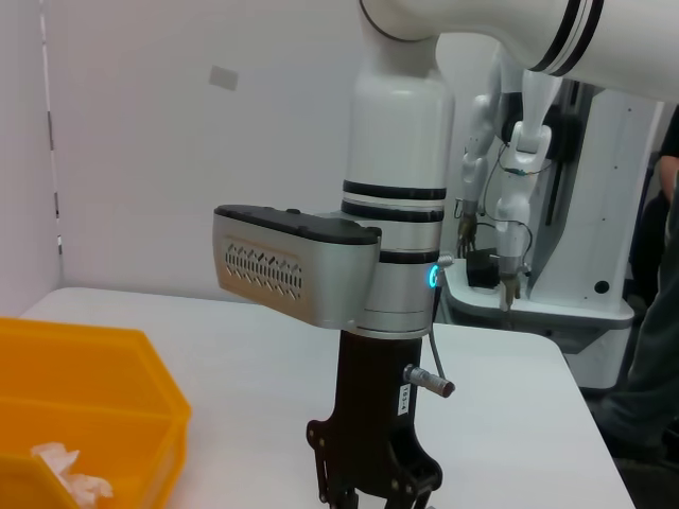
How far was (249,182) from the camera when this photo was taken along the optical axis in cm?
73.4

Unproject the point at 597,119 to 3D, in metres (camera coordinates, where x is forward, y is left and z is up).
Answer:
(1.804, -0.734, 0.383)

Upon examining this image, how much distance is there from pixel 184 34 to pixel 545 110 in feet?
4.17

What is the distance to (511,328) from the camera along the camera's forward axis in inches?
77.86

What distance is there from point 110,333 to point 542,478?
344 mm

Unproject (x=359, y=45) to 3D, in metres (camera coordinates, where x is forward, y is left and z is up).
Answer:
(0.671, -0.028, 0.220)

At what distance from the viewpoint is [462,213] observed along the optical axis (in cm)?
234.7

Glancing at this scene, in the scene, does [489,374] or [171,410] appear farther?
[489,374]

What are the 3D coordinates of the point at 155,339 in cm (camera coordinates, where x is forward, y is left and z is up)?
(67.6, 18.4, -8.6)

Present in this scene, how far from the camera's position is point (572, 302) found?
199.4 cm

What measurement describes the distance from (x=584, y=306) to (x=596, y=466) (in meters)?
1.57

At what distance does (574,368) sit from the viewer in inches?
79.68

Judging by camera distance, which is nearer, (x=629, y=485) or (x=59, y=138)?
(x=59, y=138)

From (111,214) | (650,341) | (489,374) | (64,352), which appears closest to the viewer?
(64,352)

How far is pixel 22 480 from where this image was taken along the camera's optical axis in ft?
1.07

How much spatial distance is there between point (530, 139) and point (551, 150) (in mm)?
152

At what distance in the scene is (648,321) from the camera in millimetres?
1478

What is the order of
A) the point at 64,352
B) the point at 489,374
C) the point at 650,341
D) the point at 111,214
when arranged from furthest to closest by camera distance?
1. the point at 650,341
2. the point at 111,214
3. the point at 489,374
4. the point at 64,352

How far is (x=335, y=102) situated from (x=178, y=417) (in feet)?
1.27

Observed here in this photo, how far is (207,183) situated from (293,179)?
9.9 centimetres

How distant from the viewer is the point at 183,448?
454 mm

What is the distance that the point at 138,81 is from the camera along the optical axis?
70.5cm

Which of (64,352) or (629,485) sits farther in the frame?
(629,485)
